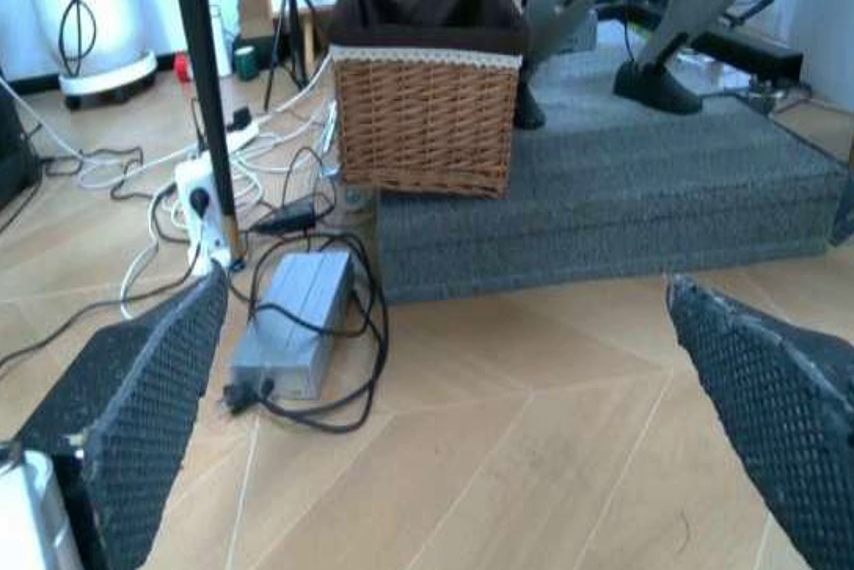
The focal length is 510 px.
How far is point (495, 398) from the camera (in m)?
0.725
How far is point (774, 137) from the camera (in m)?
0.934
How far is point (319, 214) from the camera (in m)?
1.180
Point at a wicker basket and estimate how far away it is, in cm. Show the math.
Location: (423, 110)
Endpoints: (339, 113), (510, 125)
Apparent size = sqrt((510 - 339)**2 + (125 - 113)**2) = 171 px
Real size ~ 28.3 cm
Depth = focal length * real size / apparent size = 510 * 28.3 / 171 = 84.4 cm
